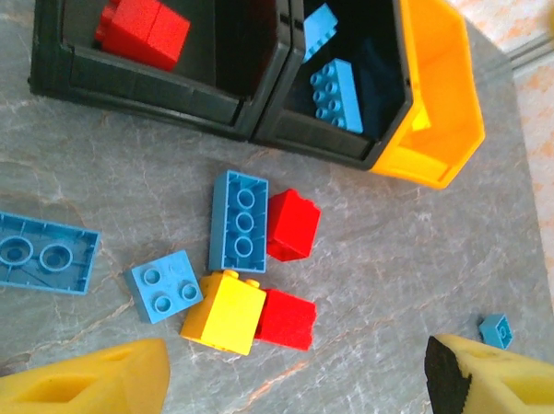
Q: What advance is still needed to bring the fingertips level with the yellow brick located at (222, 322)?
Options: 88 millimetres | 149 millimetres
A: 88 millimetres
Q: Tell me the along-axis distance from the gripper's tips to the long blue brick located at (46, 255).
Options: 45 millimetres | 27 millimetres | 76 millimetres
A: 76 millimetres
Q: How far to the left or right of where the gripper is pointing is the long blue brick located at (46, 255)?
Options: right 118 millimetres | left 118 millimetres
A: left 118 millimetres
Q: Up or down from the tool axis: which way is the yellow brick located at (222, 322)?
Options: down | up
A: down
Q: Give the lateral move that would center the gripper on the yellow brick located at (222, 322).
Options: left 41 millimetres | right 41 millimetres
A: left 41 millimetres
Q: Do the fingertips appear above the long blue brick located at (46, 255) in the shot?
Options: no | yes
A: no
